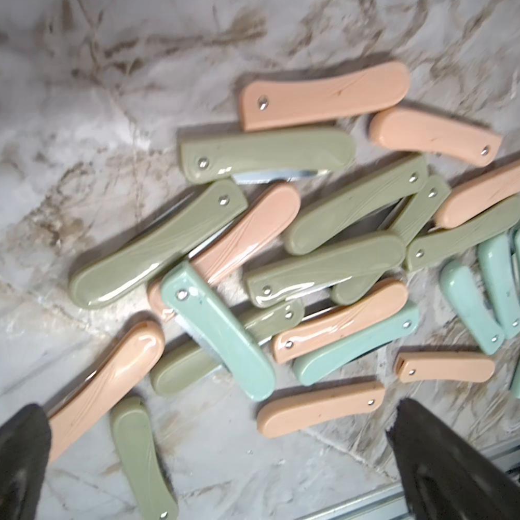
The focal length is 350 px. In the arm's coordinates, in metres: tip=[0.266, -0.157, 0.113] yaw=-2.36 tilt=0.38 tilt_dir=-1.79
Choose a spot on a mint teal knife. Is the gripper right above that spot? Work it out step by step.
Mint teal knife: pixel (204, 317)
Where the gripper would land: (166, 283)
Error right in the image ≈ 0.018 m
Error up in the image ≈ -0.020 m
Image right, in the arm's axes = (cos(yaw), sin(yaw)) = (cos(-2.36), sin(-2.36)) = (-0.710, -0.704)
Image up, in the arm's axes = (-sin(yaw), cos(yaw)) = (0.704, -0.710)
Move = error right · image right + error up · image up = 0.018 · (-0.710, -0.704) + (-0.020) · (0.704, -0.710) = (-0.027, 0.002) m
New position = tip + move = (0.266, -0.157) + (-0.027, 0.002) = (0.239, -0.155) m
Length of the move = √((-0.027)² + 0.002²) = 0.027 m
Lined up (within 0.02 m)? 0.027 ≥ 0.02, so no
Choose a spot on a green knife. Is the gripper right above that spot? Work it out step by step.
Green knife: pixel (315, 365)
Where the gripper would land: (166, 283)
Error right in the image ≈ 0.094 m
Error up in the image ≈ -0.071 m
Image right, in the arm's axes = (cos(yaw), sin(yaw)) = (cos(-2.36), sin(-2.36)) = (-0.710, -0.704)
Image up, in the arm's axes = (-sin(yaw), cos(yaw)) = (0.704, -0.710)
Move = error right · image right + error up · image up = 0.094 · (-0.710, -0.704) + (-0.071) · (0.704, -0.710) = (-0.117, -0.016) m
New position = tip + move = (0.266, -0.157) + (-0.117, -0.016) = (0.149, -0.173) m
Length of the move = √((-0.117)² + (-0.016)²) = 0.118 m
Lined up (within 0.02 m)? 0.118 ≥ 0.02, so no
